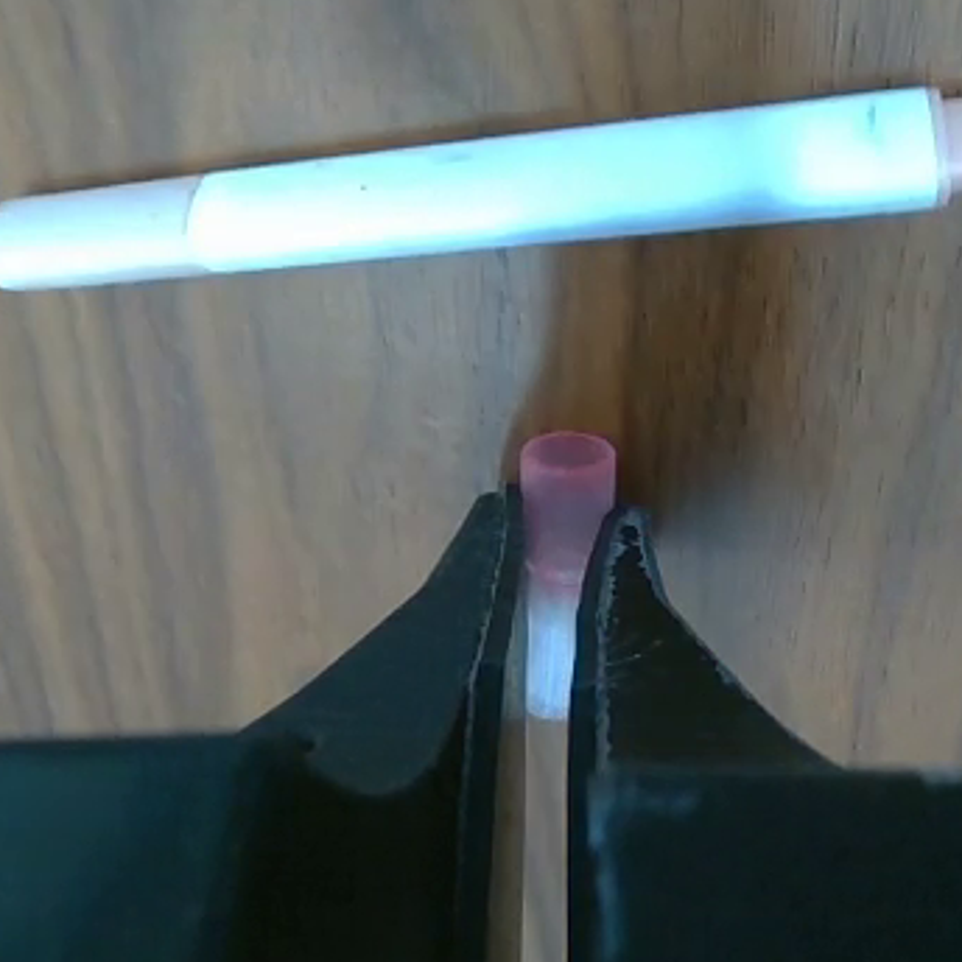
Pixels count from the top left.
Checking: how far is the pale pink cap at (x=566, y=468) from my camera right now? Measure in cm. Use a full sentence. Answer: Seen from the camera, the pale pink cap at (x=566, y=468) lies at a depth of 13.6 cm.
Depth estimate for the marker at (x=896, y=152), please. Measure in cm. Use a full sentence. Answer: The marker at (x=896, y=152) sits 11.4 cm from the camera.
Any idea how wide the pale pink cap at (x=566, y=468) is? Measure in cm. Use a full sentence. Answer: The pale pink cap at (x=566, y=468) has a width of 1.1 cm.
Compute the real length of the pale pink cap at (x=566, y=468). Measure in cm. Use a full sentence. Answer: The estimated length of the pale pink cap at (x=566, y=468) is 2.0 cm.
